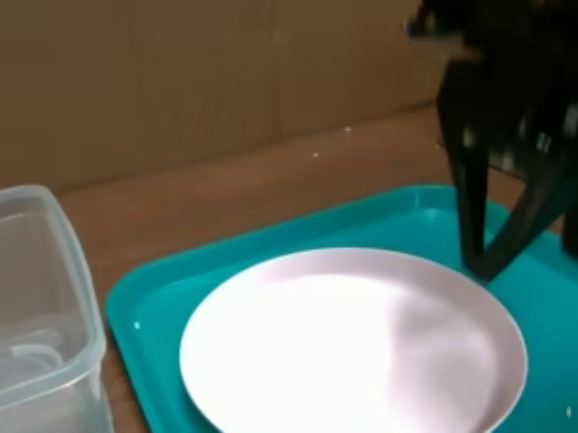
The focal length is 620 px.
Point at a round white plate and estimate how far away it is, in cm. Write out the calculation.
Location: (354, 356)
Edges: (182, 365), (526, 365)
Span in the image = 526 - 182 = 344 px
Physical span: about 18.1 cm
Distance = focal length * physical span / span in the image = 620 * 18.1 / 344 = 32.6 cm
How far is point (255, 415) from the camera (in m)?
0.320
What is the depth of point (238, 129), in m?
0.646
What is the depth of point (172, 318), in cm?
40.6
